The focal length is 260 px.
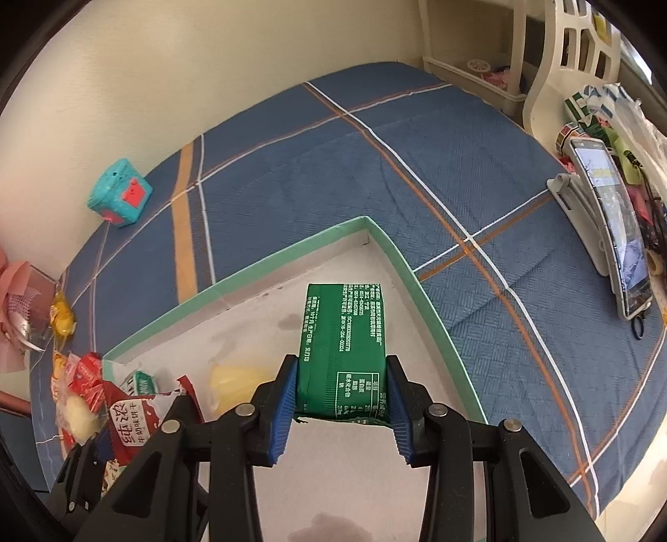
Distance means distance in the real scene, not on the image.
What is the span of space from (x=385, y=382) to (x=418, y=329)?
0.064 metres

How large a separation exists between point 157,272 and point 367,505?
29.0 centimetres

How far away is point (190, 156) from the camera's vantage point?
31.3cm

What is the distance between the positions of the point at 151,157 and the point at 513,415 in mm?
586

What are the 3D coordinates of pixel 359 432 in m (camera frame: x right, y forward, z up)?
(0.013, 0.142, -0.086)

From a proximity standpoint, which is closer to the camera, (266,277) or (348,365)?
(348,365)

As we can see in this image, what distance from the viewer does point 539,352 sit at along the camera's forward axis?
0.133m

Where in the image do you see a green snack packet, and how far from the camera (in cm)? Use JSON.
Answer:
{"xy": [344, 346], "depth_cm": 11.6}

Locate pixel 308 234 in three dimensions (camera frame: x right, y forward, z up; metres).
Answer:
(-0.024, 0.203, 0.047)

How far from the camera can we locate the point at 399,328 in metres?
0.161

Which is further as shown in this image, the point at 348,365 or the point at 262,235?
the point at 262,235

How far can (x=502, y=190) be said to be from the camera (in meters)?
0.183

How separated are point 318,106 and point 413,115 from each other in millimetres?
131

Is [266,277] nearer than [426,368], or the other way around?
[426,368]

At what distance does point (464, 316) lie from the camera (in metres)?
0.155

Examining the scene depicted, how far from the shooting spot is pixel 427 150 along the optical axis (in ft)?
0.705

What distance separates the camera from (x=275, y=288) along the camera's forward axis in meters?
0.190

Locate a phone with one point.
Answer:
(617, 225)

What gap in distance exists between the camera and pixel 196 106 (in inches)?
11.40
